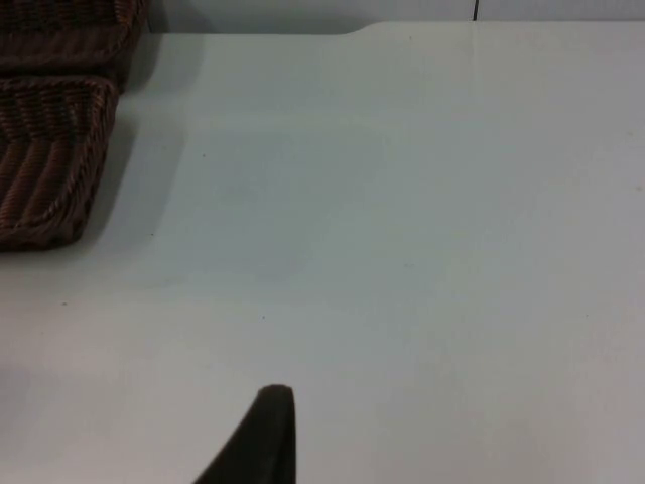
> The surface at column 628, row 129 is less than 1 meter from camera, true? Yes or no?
yes
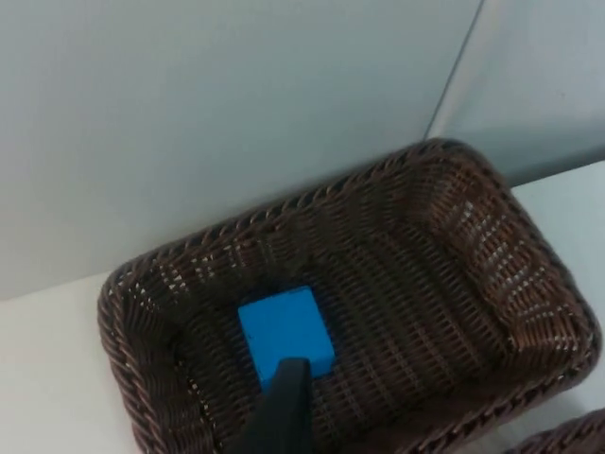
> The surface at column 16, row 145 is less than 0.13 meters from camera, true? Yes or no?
no
